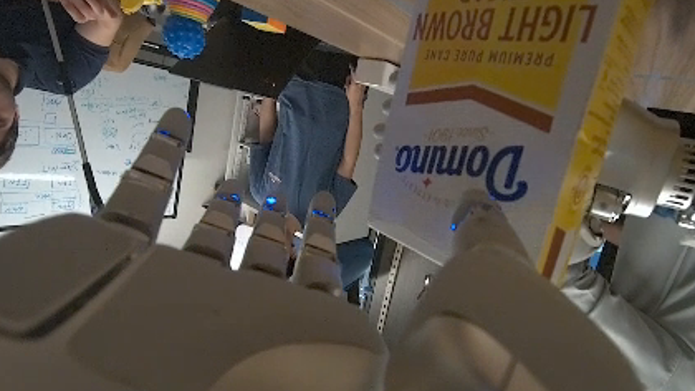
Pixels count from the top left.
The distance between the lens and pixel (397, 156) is 200 mm.
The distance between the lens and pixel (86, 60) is 1127 mm.
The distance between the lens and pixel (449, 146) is 178 mm.
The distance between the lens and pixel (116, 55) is 1375 mm.
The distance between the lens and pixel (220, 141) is 2303 mm.
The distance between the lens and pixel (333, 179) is 1595 mm.
